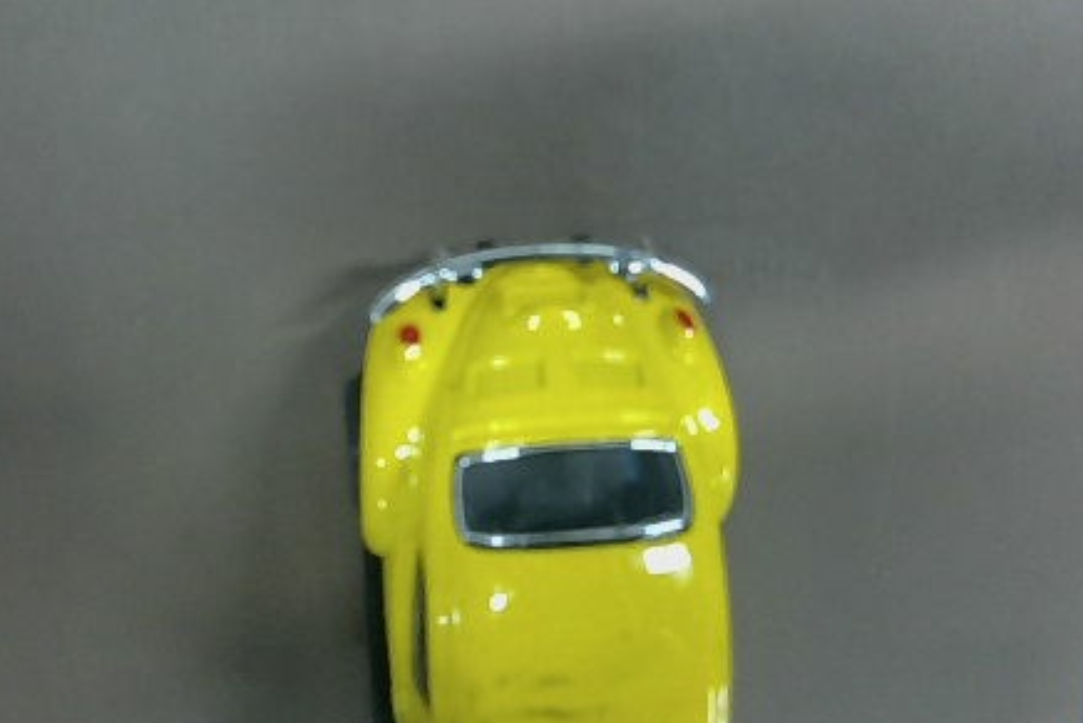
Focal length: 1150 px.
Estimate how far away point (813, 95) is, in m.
0.152
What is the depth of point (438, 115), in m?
0.145
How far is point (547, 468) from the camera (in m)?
0.130
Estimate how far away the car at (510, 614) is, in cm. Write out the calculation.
Actual size ≈ 4.0 cm
Edges: (383, 614), (729, 614)
Size in the image = 729 - 383 = 346 px
Distance from the camera = focal length * actual size / size in the image = 1150 * 4.0 / 346 = 13.3 cm
